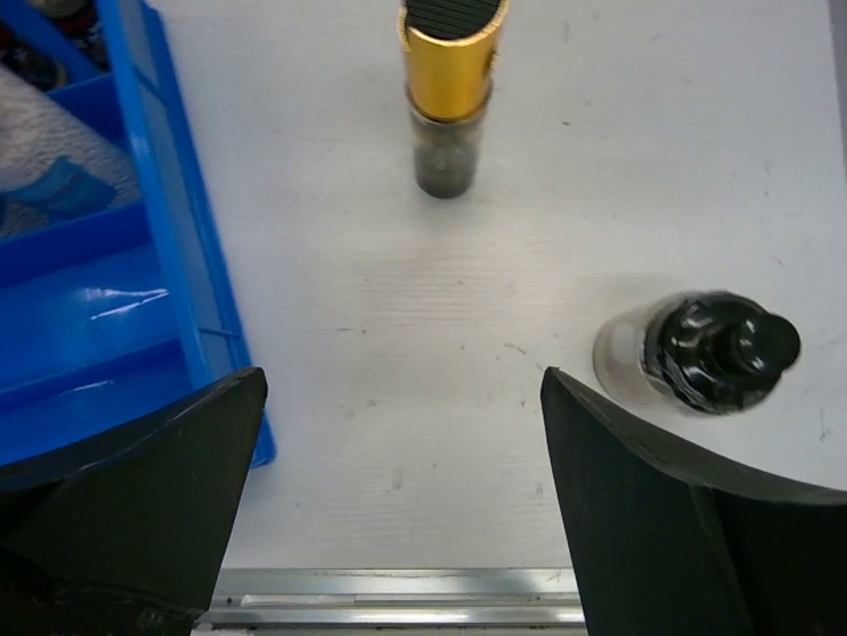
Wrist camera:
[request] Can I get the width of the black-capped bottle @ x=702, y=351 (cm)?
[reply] 5.6 centimetres
